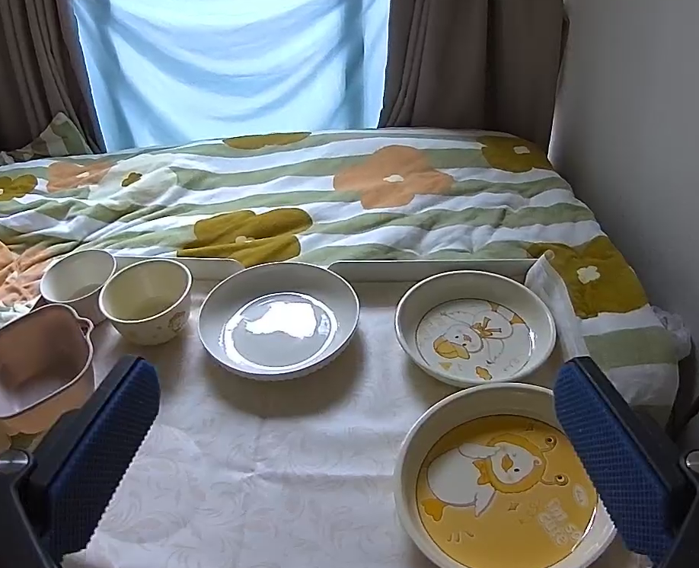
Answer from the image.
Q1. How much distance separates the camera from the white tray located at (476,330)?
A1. About 20.0 inches

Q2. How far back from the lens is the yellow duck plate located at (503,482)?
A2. About 14.3 inches

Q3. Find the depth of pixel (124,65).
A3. About 57.2 inches

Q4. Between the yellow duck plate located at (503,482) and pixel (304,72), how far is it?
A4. About 59.7 inches

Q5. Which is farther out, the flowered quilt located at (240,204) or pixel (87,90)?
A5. Pixel (87,90)

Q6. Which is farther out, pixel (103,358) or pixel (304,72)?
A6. Pixel (304,72)

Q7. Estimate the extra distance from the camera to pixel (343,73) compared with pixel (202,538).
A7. About 47.8 inches

